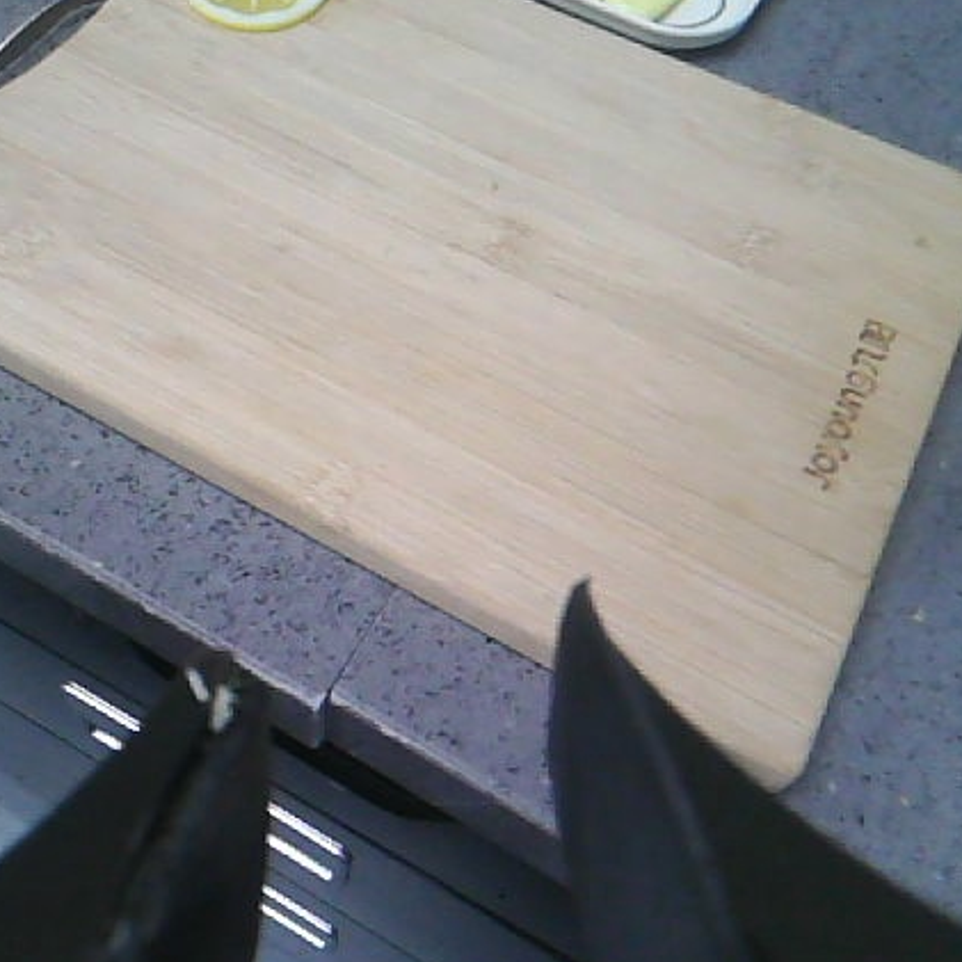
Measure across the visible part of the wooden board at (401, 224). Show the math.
True size ≈ 32.2 cm
Edge pixels: (67, 42), (900, 497)
Size in the image = √((900 - 67)² + (497 - 42)²) = 949 px
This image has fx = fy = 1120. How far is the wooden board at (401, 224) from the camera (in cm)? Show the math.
Depth = focal length × true size / size in the image = 1120 × 32.2 / 949 = 38.0 cm
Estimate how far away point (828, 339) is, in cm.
36.1
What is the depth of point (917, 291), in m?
0.374
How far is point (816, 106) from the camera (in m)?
0.443
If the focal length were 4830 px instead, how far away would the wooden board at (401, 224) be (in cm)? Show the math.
Depth = focal length × true size / size in the image = 4830 × 32.2 / 949 = 163.9 cm
